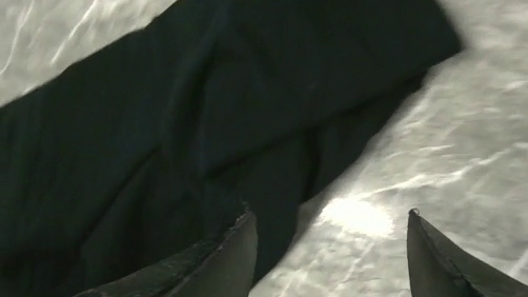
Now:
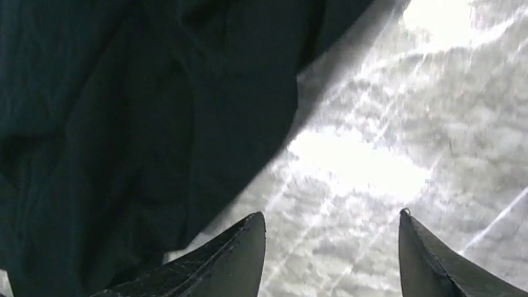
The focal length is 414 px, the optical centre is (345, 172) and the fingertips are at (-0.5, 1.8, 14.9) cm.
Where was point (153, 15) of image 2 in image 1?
[171, 158]
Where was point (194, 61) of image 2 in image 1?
[207, 197]
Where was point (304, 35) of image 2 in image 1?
[304, 179]
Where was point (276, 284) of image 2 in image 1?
out of view
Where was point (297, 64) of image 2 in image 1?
[298, 202]
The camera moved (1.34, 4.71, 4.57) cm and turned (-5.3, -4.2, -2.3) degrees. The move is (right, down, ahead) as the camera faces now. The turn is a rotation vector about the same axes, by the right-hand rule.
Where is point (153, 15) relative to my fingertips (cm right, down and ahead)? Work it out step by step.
Match in image 1: (171, 158)
Lens distortion: small
With the camera's turn undone = (171, 158) rotated by (5.3, 4.2, 2.3) degrees = (206, 114)
Disparity in y = 114 - 15 = 99 px
Pixels from centre = 114 - 172 = -58 px
Depth = (focal length * move down - pixels from centre * move ahead) / disparity = (414 * 4.71 - (-58) * 4.57) / 99 = (1949.94 - (-265.06)) / 99 = 2215 / 99 = 22.4 cm
Right of the camera ≈ -10.5 cm
Down from the camera ≈ -8.6 cm
Offset = (right, down, depth) - fingertips = (-10.5, -8.6, 22.4) - (-0.5, 1.8, 14.9) = (-10.0, -10.4, 7.5) cm
Is that point where the fingertips would close? no
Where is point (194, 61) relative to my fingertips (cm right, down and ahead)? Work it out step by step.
Match in image 1: (207, 197)
Lens distortion: small
With the camera's turn undone = (207, 197) rotated by (5.3, 4.2, 2.3) degrees = (240, 154)
Disparity in y = 154 - 61 = 93 px
Pixels from centre = 154 - 172 = -18 px
Depth = (focal length * move down - pixels from centre * move ahead) / disparity = (414 * 4.71 - (-18) * 4.57) / 93 = (1949.94 - (-82.26)) / 93 = 2032.2 / 93 = 21.9 cm
Right of the camera = (x - centre x) * depth / focal length = (194 - 345) * 21.9 / 414 = -8.0 cm
Down from the camera = (y - centre y) * depth / focal length = (61 - 172) * 21.9 / 414 = -5.9 cm
Offset = (right, down, depth) - fingertips = (-8.0, -5.9, 21.9) - (-0.5, 1.8, 14.9) = (-7.5, -7.7, 7.0) cm
Is that point where the fingertips would close? no
